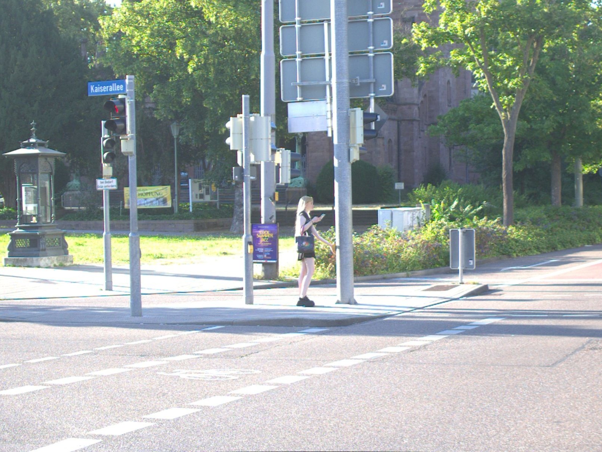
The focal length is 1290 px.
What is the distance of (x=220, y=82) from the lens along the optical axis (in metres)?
51.0

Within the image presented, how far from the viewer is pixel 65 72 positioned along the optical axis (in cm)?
6515

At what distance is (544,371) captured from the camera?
471 inches

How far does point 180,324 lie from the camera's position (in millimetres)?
17898

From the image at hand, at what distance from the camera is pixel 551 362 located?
12691 mm

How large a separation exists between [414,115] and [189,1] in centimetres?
2761

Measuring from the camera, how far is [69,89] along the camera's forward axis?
212ft

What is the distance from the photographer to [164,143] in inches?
2455

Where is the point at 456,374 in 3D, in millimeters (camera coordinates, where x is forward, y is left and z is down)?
(11775, -1425, 1346)

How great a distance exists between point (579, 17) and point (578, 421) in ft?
106

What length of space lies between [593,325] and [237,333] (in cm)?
462

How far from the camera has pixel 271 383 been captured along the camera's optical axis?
11.3m

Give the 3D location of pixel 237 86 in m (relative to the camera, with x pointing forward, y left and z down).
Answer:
(51.09, 2.53, -5.47)

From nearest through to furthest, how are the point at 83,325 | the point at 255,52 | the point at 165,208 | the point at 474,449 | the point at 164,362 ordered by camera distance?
the point at 474,449, the point at 164,362, the point at 83,325, the point at 255,52, the point at 165,208

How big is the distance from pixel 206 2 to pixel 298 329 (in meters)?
35.9

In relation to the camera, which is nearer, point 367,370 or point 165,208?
point 367,370

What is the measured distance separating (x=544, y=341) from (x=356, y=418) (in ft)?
19.3

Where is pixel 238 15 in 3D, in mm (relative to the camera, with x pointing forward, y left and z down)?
(50834, 2454, -8237)

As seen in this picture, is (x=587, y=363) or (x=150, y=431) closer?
(x=150, y=431)

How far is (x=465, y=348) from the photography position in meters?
14.2

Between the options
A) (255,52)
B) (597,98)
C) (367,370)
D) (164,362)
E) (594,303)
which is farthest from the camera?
(255,52)

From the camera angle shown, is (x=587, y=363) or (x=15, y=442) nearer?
(x=15, y=442)

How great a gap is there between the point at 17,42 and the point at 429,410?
189 ft
